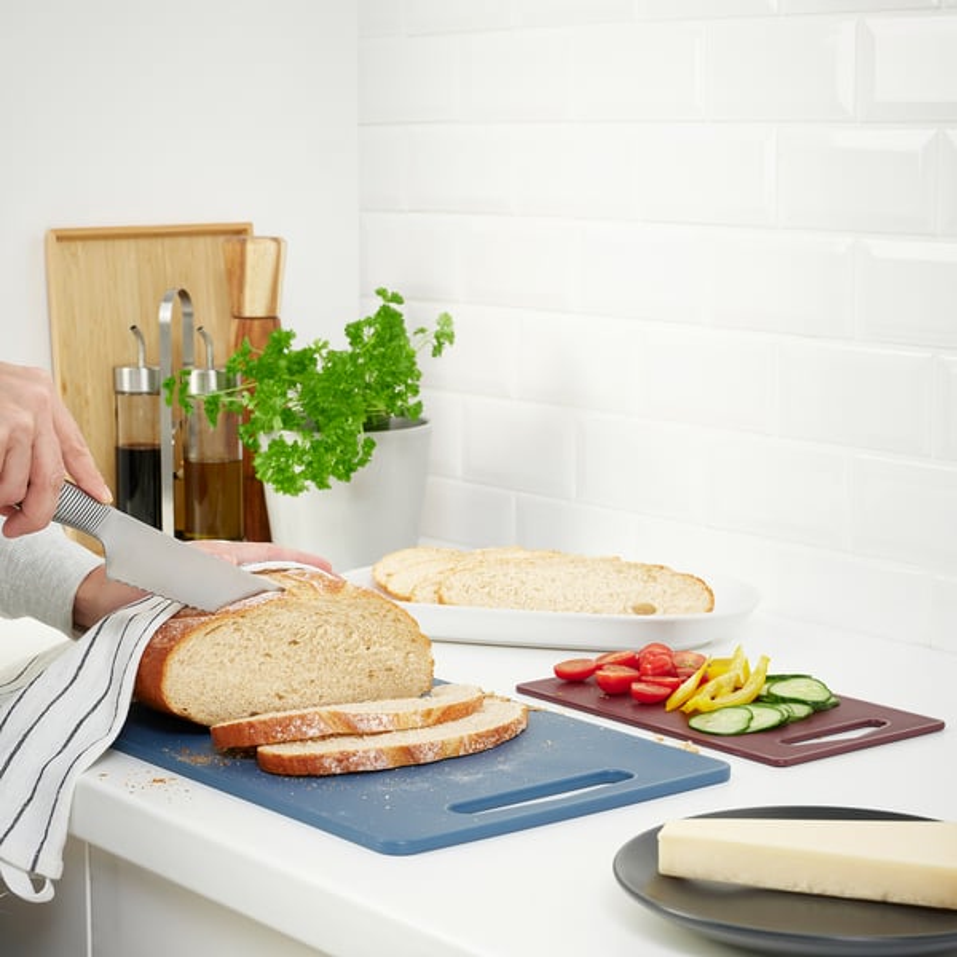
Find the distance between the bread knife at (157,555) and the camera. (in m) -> About 1.89 m.
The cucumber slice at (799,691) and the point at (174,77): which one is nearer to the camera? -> The cucumber slice at (799,691).
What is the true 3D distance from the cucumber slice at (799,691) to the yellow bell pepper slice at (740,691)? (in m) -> About 0.04 m.
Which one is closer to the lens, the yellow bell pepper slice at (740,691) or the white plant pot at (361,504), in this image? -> The yellow bell pepper slice.
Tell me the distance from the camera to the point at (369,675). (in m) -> About 1.91 m.
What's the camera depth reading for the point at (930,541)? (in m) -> About 2.14 m.
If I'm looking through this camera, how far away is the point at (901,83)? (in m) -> About 2.11 m.
